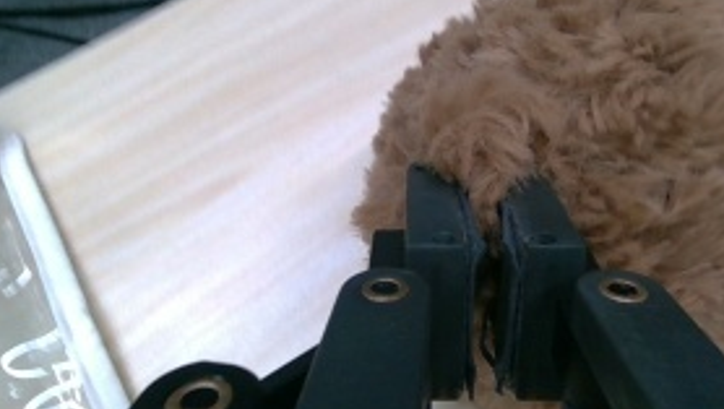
I want to know how far the point at (569, 110) is from the camera. (in cm)
=> 10.8 centimeters
At what distance from the camera does the point at (720, 69) appear, in cm?
=> 10.1 centimeters
Depth of the point at (55, 24) from the viewer, in cm?
=> 127.1 centimeters
Quick check: how far is the point at (11, 204) from the point at (681, 259), in cm?
=> 26.0 centimeters
please estimate depth for the point at (40, 102)
(in cm)
=> 28.1 centimeters
So how far away from us is the point at (11, 204) in this picture, in cm?
=> 25.5 centimeters
Guess how far the point at (613, 222) is from the lens. (in cm)
=> 9.8 centimeters
Tell me the distance from the camera to the point at (681, 259). (in cm)
=> 9.3 centimeters
